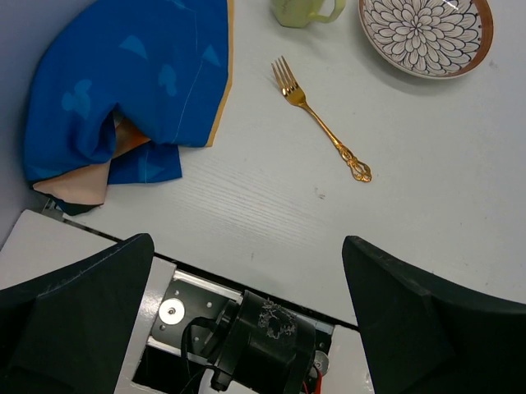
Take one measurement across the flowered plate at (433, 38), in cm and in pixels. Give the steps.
True span ≈ 17.7 cm
Edge pixels: (370, 39), (491, 39)
Apparent span = 491 - 370 = 121 px
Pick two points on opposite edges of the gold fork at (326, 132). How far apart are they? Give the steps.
True span ≈ 20.6 cm
Edge pixels: (273, 63), (365, 181)
Apparent span = sqrt((365 - 273)^2 + (181 - 63)^2) = 150 px
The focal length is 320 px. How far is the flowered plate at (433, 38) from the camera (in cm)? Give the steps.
Distance = focal length * true span / apparent span = 320 * 17.7 / 121 = 46.8 cm
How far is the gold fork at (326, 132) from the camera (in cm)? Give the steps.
Distance = focal length * true span / apparent span = 320 * 20.6 / 150 = 43.9 cm
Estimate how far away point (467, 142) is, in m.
0.452
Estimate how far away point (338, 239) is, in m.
0.407
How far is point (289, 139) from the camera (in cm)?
42.7
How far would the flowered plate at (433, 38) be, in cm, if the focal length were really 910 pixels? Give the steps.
Distance = focal length * true span / apparent span = 910 * 17.7 / 121 = 133.1 cm
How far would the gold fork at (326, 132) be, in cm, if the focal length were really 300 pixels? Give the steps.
Distance = focal length * true span / apparent span = 300 * 20.6 / 150 = 41.2 cm
